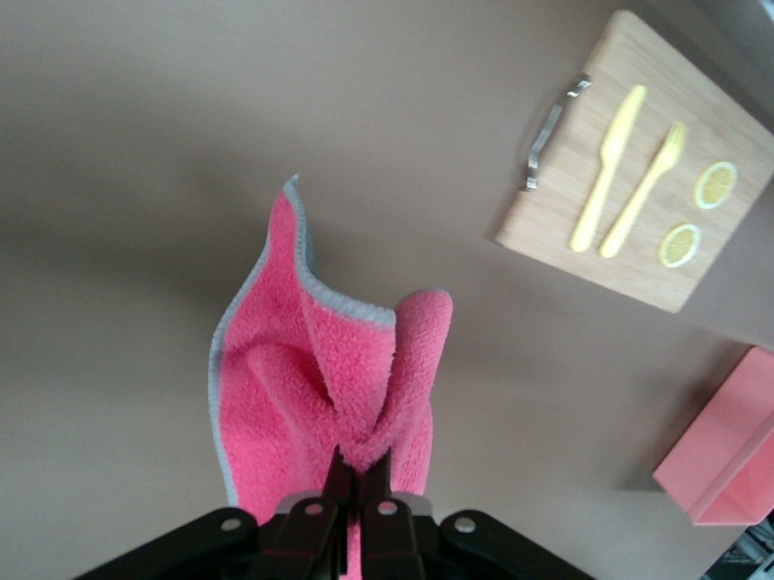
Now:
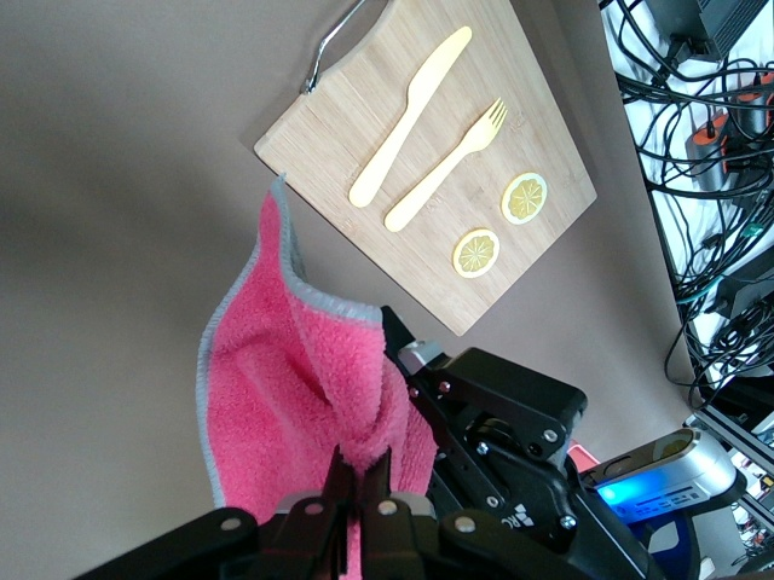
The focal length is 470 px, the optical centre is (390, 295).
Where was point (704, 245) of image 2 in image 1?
out of view
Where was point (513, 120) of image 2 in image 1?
[691, 130]
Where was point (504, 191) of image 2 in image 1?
[695, 187]
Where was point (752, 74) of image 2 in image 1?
out of view
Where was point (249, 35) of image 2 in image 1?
[484, 172]
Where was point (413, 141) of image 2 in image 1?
[611, 187]
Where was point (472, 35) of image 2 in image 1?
[645, 90]
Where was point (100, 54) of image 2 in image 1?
[402, 228]
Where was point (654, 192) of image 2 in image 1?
out of view
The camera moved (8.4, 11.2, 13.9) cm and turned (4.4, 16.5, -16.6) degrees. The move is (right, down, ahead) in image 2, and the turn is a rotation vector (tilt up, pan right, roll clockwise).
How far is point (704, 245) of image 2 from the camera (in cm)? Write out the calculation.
Same point in image 1: out of view, so can't triangulate
Depth ≈ 76.8 cm
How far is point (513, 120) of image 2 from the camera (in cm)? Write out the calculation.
Same point in image 1: (691, 130)
Lens distortion: small
Corrected for the turn = (691, 130) rotated by (-4.4, -16.5, 16.6) degrees = (548, 249)
Parallax in y = 249 - 120 = 129 px
Pixels from centre = 249 - 295 = -46 px
Depth = (focal length × move down - pixels from centre × move ahead) / parallax = (470 × 11.2 - (-46) × 13.9) / 129 = (5264 - (-639.4)) / 129 = 5903.4 / 129 = 45.8 cm
